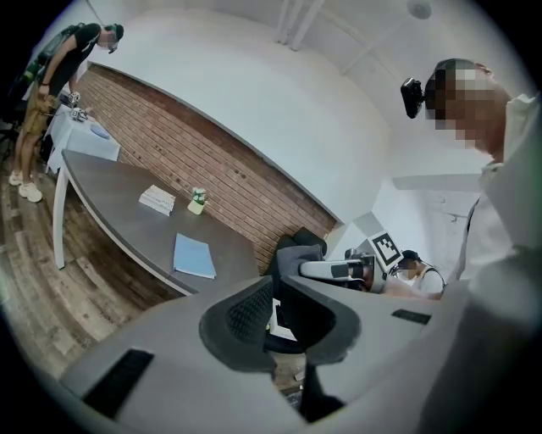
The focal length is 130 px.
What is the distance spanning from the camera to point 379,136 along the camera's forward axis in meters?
1.22

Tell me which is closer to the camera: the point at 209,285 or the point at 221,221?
the point at 209,285

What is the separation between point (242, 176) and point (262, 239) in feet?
1.95

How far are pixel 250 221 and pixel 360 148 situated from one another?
140.4 cm

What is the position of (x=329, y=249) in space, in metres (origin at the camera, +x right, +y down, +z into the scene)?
(0.565, 0.357, 1.209)

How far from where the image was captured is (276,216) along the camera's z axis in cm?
117.8

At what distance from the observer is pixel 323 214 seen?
1295 millimetres

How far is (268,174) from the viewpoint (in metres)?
1.11

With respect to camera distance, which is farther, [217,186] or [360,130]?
[360,130]

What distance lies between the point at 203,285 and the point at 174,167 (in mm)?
1060

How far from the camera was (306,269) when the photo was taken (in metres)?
0.19

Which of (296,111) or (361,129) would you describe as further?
(361,129)

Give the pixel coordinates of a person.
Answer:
(52, 93)

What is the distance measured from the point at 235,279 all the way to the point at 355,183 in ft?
4.46

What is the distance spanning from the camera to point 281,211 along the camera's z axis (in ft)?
3.88

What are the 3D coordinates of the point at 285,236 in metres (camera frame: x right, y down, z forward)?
(0.113, 0.194, 1.128)

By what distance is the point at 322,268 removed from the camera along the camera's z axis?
18.1 cm

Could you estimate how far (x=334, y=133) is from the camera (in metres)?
1.06
